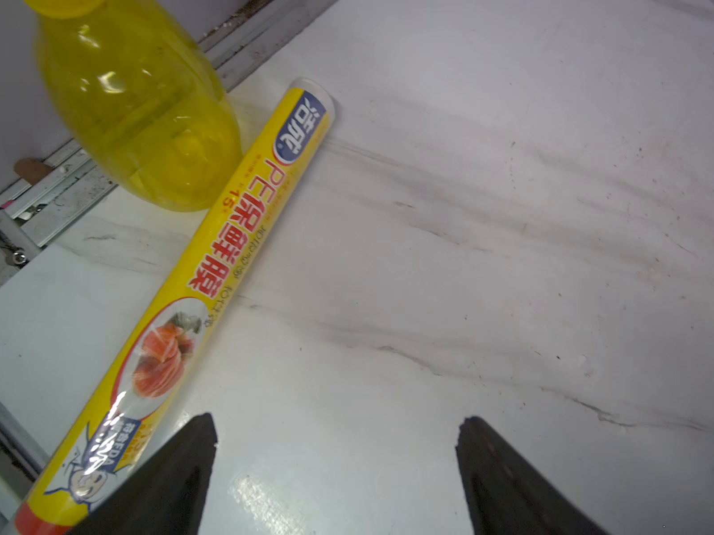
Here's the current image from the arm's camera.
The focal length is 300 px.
distance camera the surface at (613, 459)
Give it in mm.
~234 millimetres.
Seen from the camera, which is farther off, the yellow spray bottle near (137, 107) or the surface at (576, 332)?
The surface at (576, 332).
From where the camera stands, is the loose plastic wrap roll near (206, 273) or the surface at (310, 253) closer?
The loose plastic wrap roll near (206, 273).
The surface at (670, 170) nearer to the lens than the surface at (421, 202)?
No.
Guess how far the surface at (661, 251) is from the lens. Give it in mm.
~277 millimetres.
